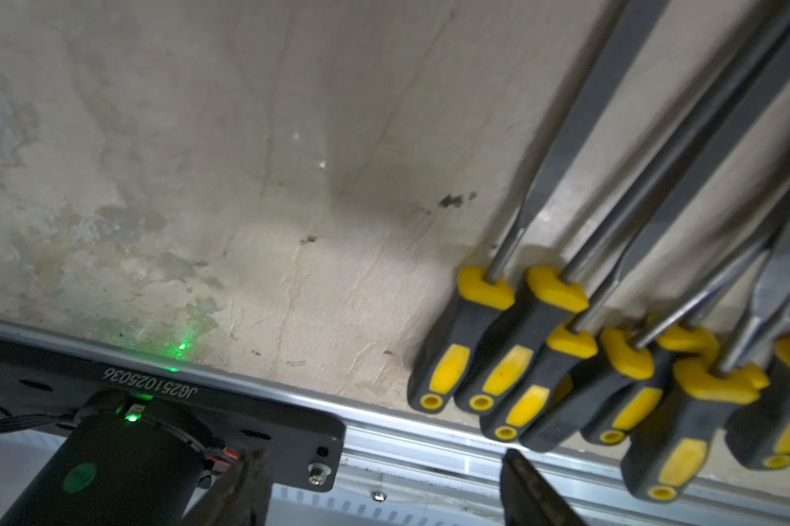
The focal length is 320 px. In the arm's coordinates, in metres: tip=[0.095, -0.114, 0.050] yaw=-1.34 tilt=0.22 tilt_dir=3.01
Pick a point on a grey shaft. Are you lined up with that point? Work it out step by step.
Grey shaft: at (561, 149)
Going straight down, the gripper lands at: (395, 348)
Error right in the picture ≈ 0.040 m
Error up in the picture ≈ 0.074 m
Picture right, in the arm's axes = (cos(yaw), sin(yaw)) = (cos(-1.34), sin(-1.34)) = (0.229, -0.973)
Picture up, in the arm's axes = (-sin(yaw), cos(yaw)) = (0.973, 0.229)
Move = error right × picture right + error up × picture up = 0.040 × (0.229, -0.973) + 0.074 × (0.973, 0.229) = (0.081, -0.022) m
Target = tip + move = (0.095, -0.114) + (0.081, -0.022) = (0.176, -0.136) m
Length of the move = √(0.081² + (-0.022)²) = 0.084 m
Lined up (within 0.02 m)? 0.084 ≥ 0.02, so no
